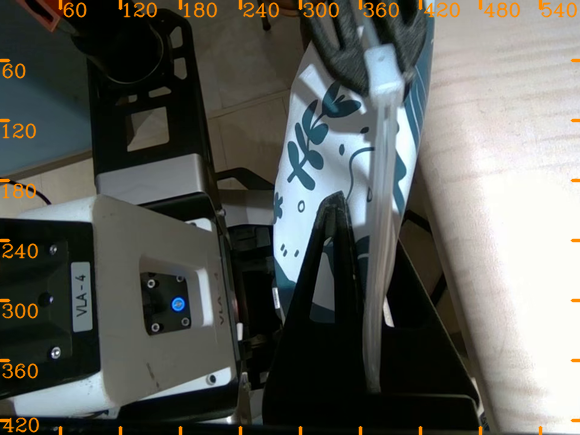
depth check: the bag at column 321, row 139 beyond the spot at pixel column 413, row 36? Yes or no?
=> Yes
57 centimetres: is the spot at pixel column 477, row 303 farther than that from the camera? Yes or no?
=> No
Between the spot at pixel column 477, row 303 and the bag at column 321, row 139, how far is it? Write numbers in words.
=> Nineteen centimetres
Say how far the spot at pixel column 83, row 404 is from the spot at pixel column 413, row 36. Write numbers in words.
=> Twenty-six centimetres
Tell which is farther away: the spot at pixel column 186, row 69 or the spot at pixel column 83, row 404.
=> The spot at pixel column 186, row 69
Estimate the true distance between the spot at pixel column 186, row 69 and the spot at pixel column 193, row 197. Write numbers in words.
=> Nineteen centimetres
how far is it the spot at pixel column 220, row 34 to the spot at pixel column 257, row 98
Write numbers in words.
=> Thirty centimetres
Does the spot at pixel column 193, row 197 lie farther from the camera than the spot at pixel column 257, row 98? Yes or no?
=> No
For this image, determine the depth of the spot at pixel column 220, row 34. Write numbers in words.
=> One hundred thirty-five centimetres
